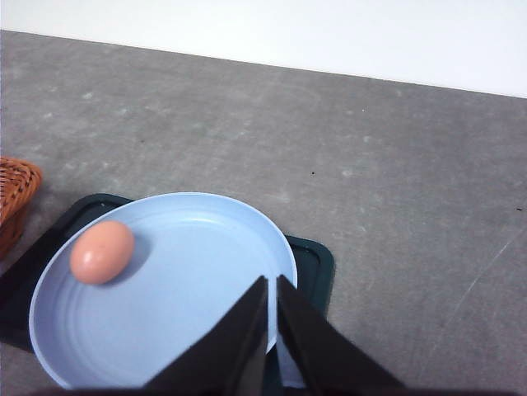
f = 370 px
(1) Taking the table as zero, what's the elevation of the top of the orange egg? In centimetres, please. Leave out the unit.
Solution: 4.5
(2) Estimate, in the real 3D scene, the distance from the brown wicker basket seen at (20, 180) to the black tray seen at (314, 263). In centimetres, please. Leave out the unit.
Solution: 27.2
